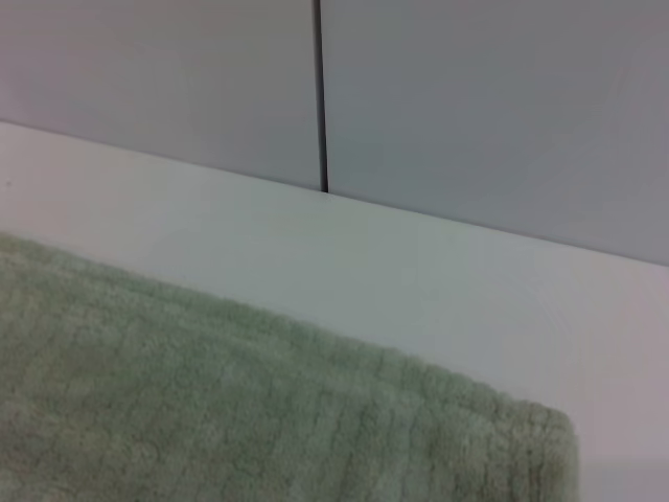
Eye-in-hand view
Input: Where along the depth axis is point 507,129, counting from the camera? Answer in millimeters.
Output: 251 mm
Input: Where along the depth axis is the towel at 231,419, counting from the camera? Answer in millimeters.
Output: 225 mm
Input: Where along the depth axis is point 505,387, counting from the camera? Answer in millimeters.
Output: 238 mm
Input: Where along the depth axis is point 275,460, counting from the camera? Answer in millimeters.
Output: 216 mm
Input: Where along the depth axis is point 485,103, counting from the camera? Answer in millimeters.
Output: 244 mm
Input: Where along the depth axis is point 558,344, counting from the camera? Answer in millimeters.
Output: 252 mm
Input: Pick the nearer of point 338,337 and point 74,169.
Output: Point 338,337
